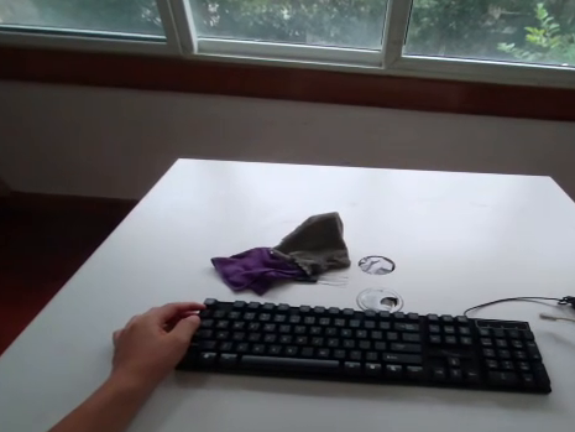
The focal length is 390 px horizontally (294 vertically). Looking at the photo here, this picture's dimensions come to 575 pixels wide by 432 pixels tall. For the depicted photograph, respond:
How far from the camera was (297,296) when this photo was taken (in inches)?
22.58

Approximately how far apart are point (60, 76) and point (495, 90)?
1.512 metres

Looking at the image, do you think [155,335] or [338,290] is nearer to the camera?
[155,335]

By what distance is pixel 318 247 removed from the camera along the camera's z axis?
0.633 metres

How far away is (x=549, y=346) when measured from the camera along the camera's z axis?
16.76 inches

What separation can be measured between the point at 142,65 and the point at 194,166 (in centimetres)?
80.1

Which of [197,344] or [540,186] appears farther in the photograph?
[540,186]

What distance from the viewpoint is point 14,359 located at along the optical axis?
47.3 cm

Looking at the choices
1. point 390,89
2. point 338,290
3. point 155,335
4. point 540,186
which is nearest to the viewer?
point 155,335

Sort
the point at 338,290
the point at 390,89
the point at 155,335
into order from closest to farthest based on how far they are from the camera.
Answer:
the point at 155,335 < the point at 338,290 < the point at 390,89

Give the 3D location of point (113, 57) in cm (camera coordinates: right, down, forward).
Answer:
(-55.6, -65.7, 158.6)

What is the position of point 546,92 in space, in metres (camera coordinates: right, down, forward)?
(0.878, -0.540, 1.339)

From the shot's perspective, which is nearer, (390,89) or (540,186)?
(540,186)

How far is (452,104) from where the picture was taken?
148.8cm

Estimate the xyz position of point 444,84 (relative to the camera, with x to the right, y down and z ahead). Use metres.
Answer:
(0.537, -0.568, 1.402)

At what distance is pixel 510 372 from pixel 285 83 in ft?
4.532

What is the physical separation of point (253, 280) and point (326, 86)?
114.7cm

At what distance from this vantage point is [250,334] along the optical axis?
1.511 feet

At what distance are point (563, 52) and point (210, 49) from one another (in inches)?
237.86

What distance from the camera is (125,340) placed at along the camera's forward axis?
434 millimetres

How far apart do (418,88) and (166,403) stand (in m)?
1.461

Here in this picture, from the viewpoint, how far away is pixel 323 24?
6.911 meters

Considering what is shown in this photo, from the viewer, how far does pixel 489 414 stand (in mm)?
338
